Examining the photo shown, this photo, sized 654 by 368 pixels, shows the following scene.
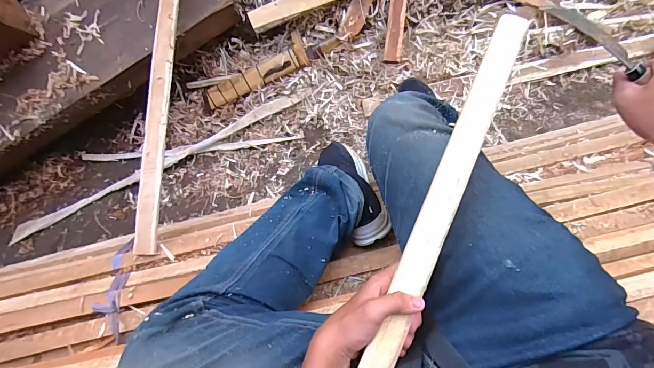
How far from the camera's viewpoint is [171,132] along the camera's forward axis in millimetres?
1068

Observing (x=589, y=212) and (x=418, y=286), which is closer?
(x=418, y=286)

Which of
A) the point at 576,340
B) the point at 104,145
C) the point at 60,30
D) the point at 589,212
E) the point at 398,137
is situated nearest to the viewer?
the point at 576,340

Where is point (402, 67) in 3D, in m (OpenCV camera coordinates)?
(0.213, -0.329, 0.980)

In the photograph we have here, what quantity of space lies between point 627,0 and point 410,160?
1.00 metres

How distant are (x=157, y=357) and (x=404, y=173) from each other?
1.154 feet

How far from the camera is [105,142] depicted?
1087 millimetres

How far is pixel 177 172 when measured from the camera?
1.02 m

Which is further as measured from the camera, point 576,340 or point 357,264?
point 357,264

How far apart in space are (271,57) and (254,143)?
0.25 meters

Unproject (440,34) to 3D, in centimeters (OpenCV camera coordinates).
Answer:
(31.7, -41.5, 96.2)

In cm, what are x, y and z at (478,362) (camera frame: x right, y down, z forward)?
(14.5, 17.1, 33.5)

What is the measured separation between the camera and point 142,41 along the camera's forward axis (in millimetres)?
889

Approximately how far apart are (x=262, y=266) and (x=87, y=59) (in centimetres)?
76.9

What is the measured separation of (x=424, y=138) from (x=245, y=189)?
63.9 cm

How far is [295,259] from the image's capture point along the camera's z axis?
53.2 centimetres

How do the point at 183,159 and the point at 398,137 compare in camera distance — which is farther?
the point at 183,159

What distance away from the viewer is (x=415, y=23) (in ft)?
3.11

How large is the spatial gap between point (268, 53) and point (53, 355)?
0.83 m

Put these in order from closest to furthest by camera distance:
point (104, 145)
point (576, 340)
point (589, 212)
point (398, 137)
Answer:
point (576, 340)
point (398, 137)
point (589, 212)
point (104, 145)

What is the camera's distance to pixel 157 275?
2.279 ft

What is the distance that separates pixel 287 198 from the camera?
0.64 metres

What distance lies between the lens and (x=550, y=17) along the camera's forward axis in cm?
95.5
